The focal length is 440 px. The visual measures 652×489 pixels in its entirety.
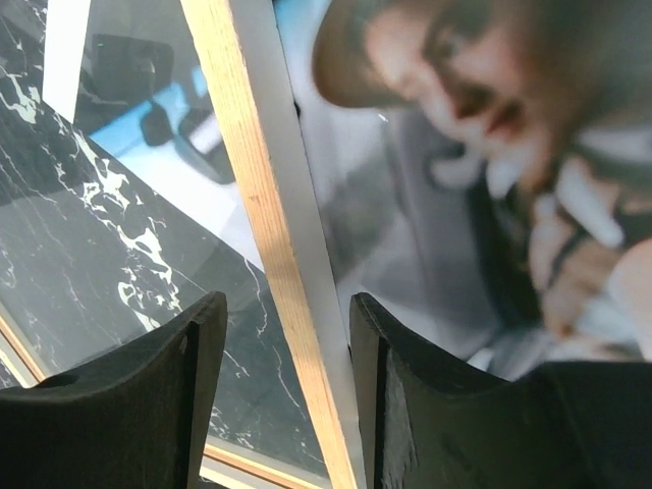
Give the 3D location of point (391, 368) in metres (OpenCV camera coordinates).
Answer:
(0.012, 0.023, 0.082)

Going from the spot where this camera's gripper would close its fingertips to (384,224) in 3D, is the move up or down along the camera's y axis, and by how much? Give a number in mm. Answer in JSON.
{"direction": "up", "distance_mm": 26}

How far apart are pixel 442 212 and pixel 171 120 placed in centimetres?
10.3

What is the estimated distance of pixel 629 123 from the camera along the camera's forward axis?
0.331 ft

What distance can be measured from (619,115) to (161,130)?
14.6 centimetres

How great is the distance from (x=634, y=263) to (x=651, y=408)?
0.102 metres

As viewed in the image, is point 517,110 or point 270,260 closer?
point 517,110

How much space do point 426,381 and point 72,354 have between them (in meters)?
0.352

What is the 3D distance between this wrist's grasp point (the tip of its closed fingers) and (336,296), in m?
0.028

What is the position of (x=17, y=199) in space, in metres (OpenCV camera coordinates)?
(-0.177, -0.026, 0.245)

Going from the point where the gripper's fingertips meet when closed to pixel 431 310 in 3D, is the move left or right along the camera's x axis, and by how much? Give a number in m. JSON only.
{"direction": "right", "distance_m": 0.050}

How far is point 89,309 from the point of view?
0.926 ft

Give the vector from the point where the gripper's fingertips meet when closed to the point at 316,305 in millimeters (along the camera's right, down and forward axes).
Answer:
(10, 2, 7)

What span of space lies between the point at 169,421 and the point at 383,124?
0.305 ft

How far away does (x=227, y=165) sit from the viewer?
0.162 m

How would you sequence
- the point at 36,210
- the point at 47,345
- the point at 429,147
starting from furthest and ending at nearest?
the point at 47,345
the point at 36,210
the point at 429,147

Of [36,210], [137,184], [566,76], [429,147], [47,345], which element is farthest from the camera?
[47,345]

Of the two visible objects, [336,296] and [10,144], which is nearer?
[336,296]

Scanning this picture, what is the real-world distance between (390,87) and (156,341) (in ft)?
0.286

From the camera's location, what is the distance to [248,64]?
0.379ft

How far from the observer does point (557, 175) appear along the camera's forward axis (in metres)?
0.113

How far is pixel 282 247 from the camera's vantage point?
5.58 inches

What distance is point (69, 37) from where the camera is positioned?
6.34 inches

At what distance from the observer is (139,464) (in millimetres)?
69

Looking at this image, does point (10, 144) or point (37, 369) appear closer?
point (10, 144)

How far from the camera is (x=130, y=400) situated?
66 mm

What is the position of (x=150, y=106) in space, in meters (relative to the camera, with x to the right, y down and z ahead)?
(-0.066, -0.052, 0.163)
